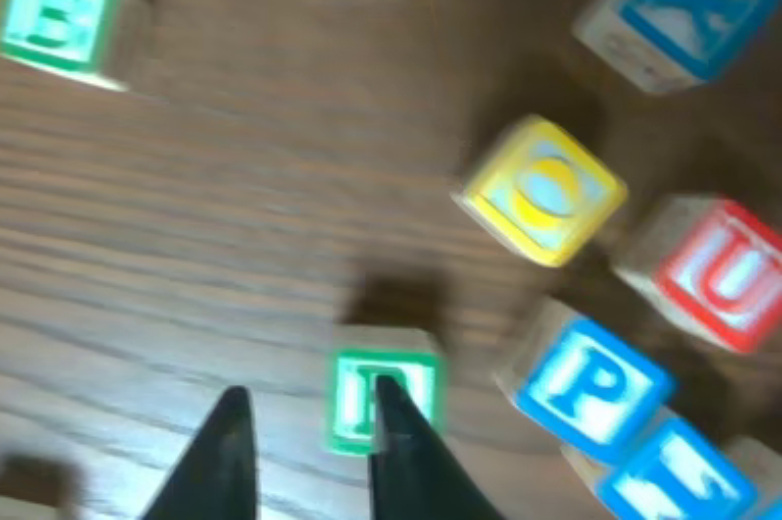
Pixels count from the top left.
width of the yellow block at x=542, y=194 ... 3.3 cm
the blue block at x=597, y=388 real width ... 3.1 cm
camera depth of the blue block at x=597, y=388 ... 17.4 cm
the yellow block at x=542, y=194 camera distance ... 17.5 cm
